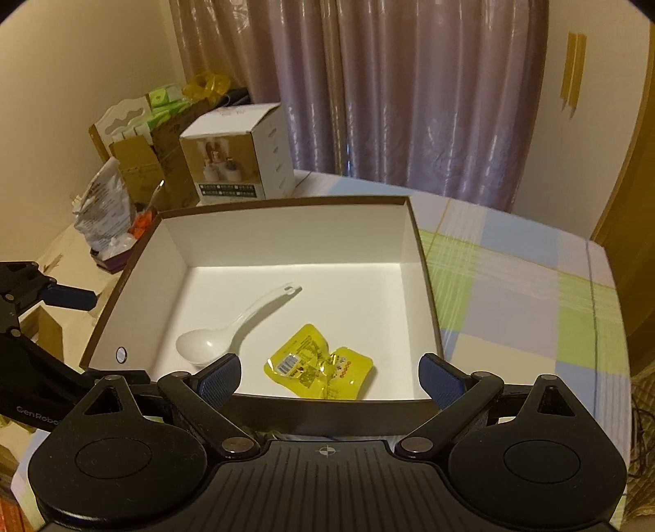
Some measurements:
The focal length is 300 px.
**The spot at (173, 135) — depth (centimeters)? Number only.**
95.4

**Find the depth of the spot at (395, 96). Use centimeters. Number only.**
114.0

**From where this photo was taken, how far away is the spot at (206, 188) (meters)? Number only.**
0.466

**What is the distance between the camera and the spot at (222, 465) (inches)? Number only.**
1.9

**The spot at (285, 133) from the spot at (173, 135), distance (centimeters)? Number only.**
74.7

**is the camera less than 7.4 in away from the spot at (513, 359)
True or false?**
false

